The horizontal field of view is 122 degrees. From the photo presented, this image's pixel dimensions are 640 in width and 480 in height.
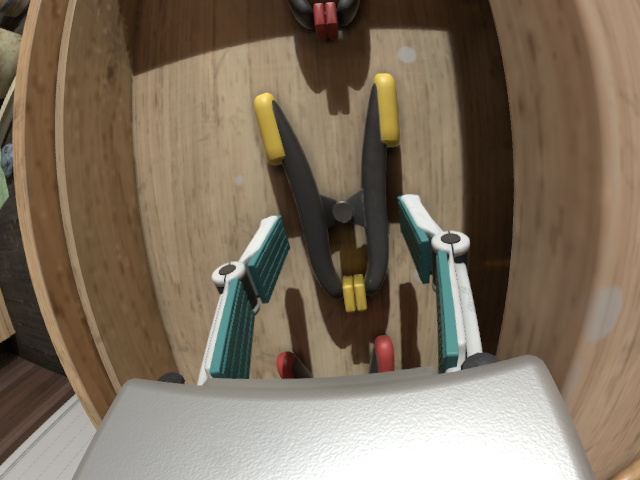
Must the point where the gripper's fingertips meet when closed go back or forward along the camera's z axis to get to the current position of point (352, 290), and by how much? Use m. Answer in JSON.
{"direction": "forward", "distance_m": 0.022}

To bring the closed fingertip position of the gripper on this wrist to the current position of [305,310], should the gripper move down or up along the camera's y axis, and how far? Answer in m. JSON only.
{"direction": "down", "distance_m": 0.057}

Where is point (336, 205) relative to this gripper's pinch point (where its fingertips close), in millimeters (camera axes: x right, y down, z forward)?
(-2, -19, 11)

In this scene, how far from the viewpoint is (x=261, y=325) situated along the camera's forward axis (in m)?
0.235

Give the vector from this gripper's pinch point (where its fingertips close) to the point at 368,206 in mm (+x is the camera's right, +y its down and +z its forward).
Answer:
(18, -18, 11)

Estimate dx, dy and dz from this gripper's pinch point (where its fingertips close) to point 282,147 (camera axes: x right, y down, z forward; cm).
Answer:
(-3.6, -5.5, 0.9)

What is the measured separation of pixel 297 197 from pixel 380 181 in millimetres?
53

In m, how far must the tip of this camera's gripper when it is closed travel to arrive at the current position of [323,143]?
0.070

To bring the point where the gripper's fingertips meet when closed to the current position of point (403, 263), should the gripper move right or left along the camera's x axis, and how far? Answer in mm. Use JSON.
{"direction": "right", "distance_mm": 49}

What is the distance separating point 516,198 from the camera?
0.088m

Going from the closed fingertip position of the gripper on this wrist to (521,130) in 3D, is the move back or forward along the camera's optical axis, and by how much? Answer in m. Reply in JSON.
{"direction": "back", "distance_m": 0.094}

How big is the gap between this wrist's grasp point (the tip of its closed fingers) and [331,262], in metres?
0.033

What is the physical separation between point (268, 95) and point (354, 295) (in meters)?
0.146

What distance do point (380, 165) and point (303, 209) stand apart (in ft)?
0.181

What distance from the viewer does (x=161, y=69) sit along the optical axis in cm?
19.4

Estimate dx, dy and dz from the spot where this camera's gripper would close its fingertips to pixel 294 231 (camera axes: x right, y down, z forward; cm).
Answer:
(-3.0, -0.3, 4.3)

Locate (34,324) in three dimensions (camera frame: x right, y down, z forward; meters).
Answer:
(-1.828, 0.541, 1.247)

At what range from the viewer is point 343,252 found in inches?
8.46

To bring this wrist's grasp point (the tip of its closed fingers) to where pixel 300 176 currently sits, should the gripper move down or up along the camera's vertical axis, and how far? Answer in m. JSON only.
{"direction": "up", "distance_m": 0.037}

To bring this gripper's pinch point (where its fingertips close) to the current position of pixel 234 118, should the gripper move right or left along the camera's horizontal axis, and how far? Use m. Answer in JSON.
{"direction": "left", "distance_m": 0.074}
